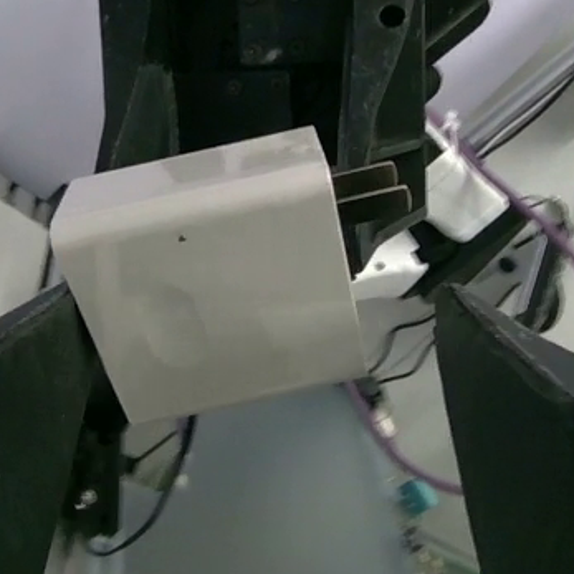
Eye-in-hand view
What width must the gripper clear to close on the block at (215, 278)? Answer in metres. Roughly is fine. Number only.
0.05
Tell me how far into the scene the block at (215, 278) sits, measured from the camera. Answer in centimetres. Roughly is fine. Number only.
13
